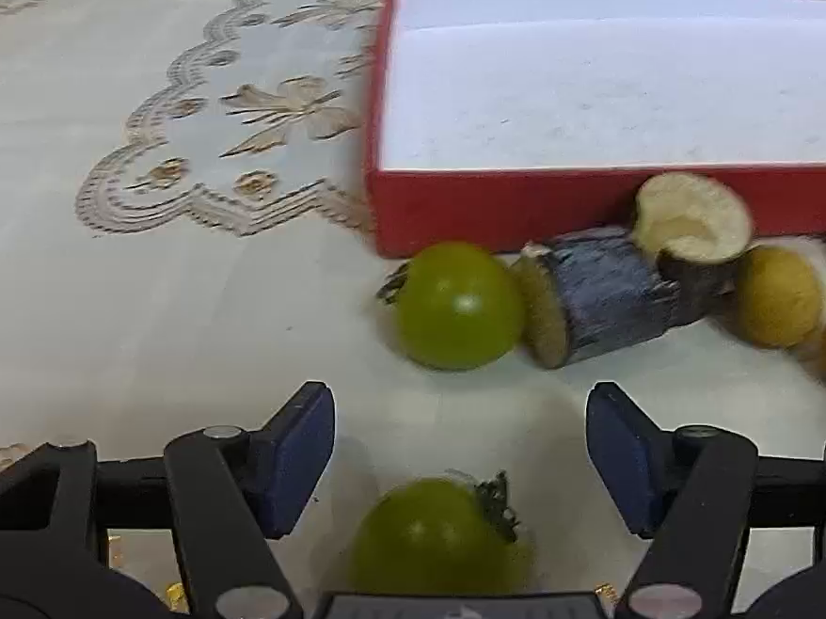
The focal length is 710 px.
The green tomato at pixel 458,306 has a width of 3.3 centimeters.
The actual distance between the red tray at pixel 526,102 and the green tomato at pixel 458,306 is close to 14.3 centimeters.
Seen from the camera, the red tray at pixel 526,102 lies at a depth of 29.9 centimeters.
